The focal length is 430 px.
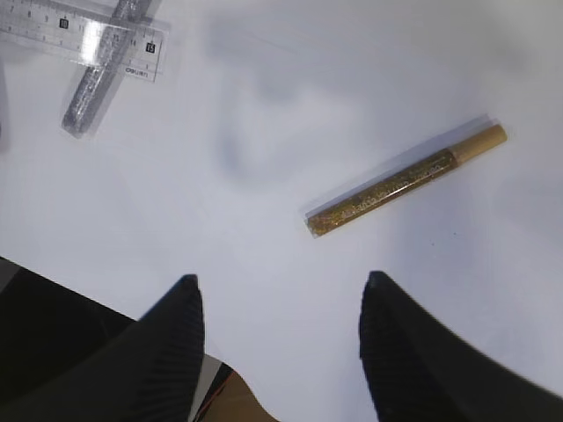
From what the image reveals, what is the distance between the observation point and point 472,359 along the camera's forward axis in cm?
7.7

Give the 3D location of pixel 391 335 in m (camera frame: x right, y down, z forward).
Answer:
(0.023, 0.030, 0.093)

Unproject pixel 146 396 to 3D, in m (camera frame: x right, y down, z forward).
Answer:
(-0.023, 0.035, 0.074)

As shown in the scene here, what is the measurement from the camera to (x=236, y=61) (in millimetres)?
261

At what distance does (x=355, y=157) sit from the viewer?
0.27 metres

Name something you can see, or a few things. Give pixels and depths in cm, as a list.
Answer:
- gold glue pen (405, 180): 26.5 cm

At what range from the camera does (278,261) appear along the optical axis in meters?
0.29

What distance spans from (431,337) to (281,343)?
0.779 feet

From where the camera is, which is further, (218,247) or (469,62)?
(218,247)

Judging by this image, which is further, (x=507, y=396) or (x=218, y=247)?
(x=218, y=247)

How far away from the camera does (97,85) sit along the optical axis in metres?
0.26

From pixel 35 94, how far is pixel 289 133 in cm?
16.0

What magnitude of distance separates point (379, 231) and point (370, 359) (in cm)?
18.0

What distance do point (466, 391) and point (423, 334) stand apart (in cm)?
1.9

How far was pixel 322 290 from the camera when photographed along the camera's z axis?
0.30 meters

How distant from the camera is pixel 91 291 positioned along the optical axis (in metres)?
0.30

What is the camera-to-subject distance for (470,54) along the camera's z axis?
10.04 inches
